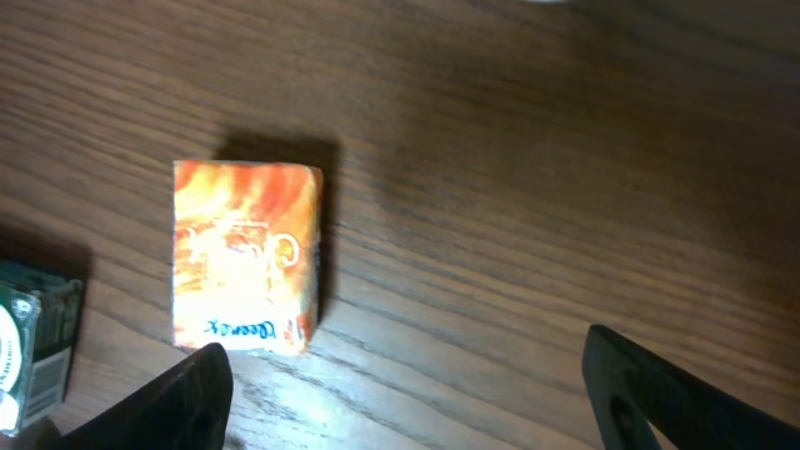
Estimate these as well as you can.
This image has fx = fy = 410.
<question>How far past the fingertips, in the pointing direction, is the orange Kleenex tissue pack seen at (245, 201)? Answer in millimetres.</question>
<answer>65</answer>
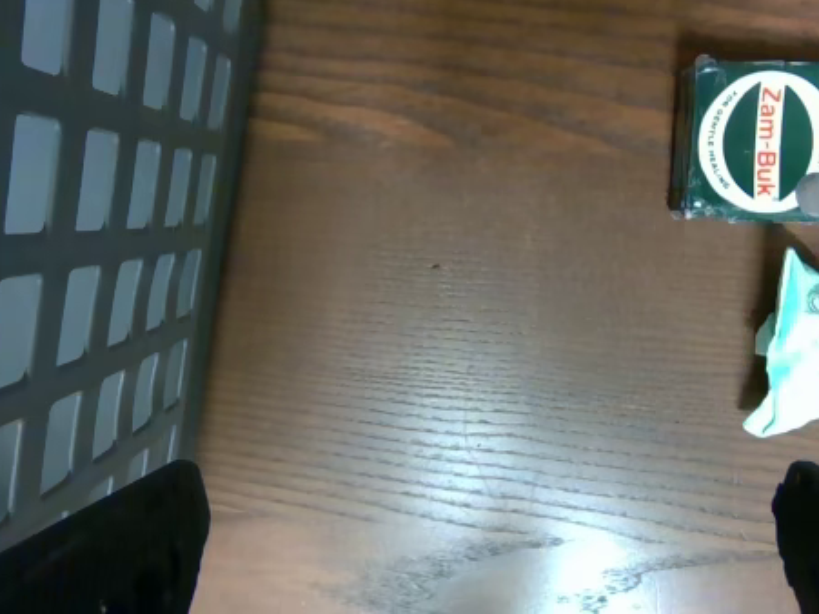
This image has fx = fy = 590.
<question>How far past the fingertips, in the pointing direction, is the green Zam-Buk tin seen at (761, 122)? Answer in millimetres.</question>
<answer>167</answer>
